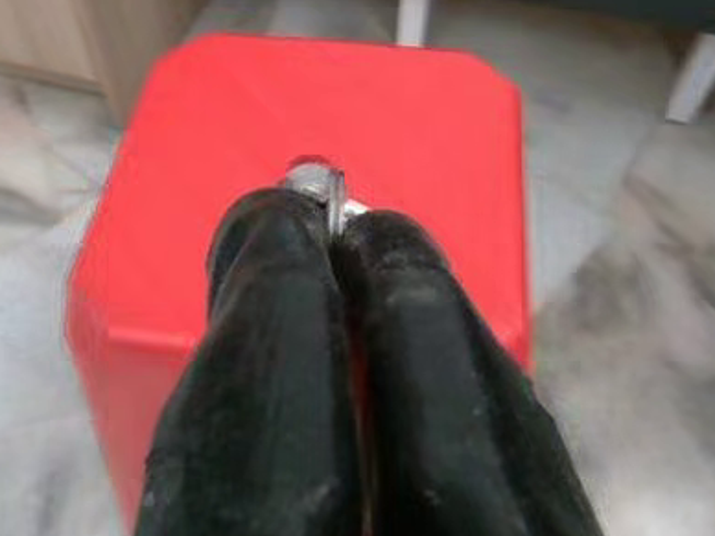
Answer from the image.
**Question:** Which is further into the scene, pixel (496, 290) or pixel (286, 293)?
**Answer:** Pixel (496, 290)

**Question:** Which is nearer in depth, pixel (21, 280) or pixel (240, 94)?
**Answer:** Pixel (240, 94)

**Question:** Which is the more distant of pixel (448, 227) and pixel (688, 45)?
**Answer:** Pixel (688, 45)

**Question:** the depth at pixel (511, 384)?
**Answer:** Approx. 6.6 cm

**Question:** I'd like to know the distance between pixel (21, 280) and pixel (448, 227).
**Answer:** Approx. 67.0 cm

